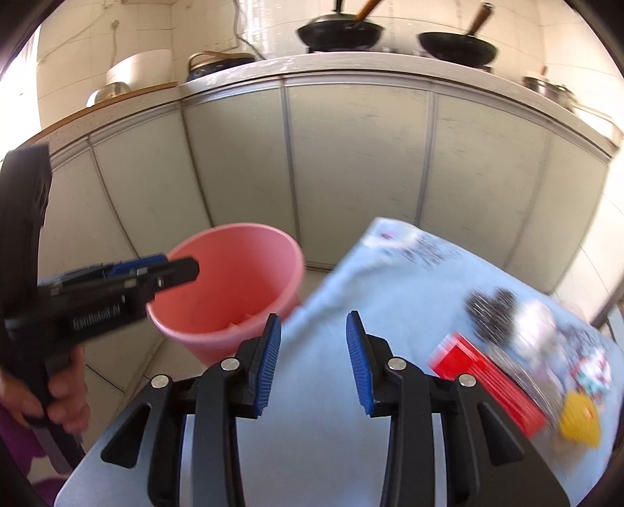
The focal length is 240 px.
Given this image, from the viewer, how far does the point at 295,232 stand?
860 mm

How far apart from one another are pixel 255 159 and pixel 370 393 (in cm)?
76.0

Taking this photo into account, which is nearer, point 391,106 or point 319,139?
point 391,106

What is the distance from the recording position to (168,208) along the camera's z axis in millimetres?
689

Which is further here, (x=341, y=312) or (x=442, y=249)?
(x=442, y=249)

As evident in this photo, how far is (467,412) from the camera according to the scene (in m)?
0.051

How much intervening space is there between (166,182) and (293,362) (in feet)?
2.393

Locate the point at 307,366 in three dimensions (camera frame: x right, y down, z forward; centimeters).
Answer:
(-0.5, 10.3, 21.1)

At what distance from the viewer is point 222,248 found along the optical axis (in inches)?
15.59

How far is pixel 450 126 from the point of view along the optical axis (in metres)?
0.485

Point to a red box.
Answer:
(487, 385)

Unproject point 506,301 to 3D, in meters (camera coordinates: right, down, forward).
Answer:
(0.212, 0.048, 0.198)

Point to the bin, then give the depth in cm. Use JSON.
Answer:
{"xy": [233, 289], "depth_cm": 44.5}

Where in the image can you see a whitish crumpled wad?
(534, 327)

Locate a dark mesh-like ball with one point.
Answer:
(491, 312)

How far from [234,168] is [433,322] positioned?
0.749m

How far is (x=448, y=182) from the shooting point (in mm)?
587

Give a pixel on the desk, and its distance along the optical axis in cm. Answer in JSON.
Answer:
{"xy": [390, 281], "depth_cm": 28.3}

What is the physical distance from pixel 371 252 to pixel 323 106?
18.31 inches

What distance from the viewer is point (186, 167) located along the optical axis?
2.402 feet

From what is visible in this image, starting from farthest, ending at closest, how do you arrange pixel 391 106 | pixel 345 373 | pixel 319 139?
pixel 319 139 → pixel 391 106 → pixel 345 373

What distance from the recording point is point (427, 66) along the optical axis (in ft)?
1.283
